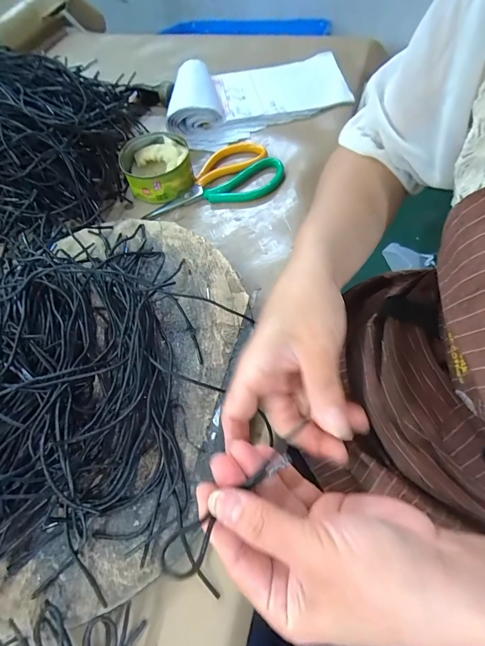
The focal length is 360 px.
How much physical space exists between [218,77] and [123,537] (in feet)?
1.867

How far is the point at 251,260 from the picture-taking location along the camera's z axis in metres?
0.378

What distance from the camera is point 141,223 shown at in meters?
0.393

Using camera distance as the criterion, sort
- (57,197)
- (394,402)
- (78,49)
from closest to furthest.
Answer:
(394,402) < (57,197) < (78,49)

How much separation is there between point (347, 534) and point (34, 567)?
0.215m

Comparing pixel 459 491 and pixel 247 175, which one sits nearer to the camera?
pixel 459 491

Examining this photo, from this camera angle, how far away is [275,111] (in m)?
0.486

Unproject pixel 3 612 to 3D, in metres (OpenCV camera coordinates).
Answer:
(-0.154, 0.186, 0.230)

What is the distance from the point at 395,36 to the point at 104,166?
1320 mm

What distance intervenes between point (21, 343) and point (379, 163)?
0.340 meters

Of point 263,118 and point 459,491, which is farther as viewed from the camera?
point 263,118

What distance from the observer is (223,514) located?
0.178 metres

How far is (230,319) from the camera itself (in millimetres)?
325

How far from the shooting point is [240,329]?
1.050 ft

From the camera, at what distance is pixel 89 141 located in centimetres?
39.6

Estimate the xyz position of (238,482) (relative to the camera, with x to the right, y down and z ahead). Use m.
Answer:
(-0.002, 0.084, 0.189)

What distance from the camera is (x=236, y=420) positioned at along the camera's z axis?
0.752ft

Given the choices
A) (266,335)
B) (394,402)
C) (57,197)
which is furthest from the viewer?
(57,197)

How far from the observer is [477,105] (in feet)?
0.679

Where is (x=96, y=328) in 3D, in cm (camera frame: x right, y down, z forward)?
(-13.7, 0.5, 33.4)

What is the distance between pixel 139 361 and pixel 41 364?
76 mm

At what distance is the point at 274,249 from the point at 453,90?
0.195 metres

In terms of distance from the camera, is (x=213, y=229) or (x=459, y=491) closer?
(x=459, y=491)
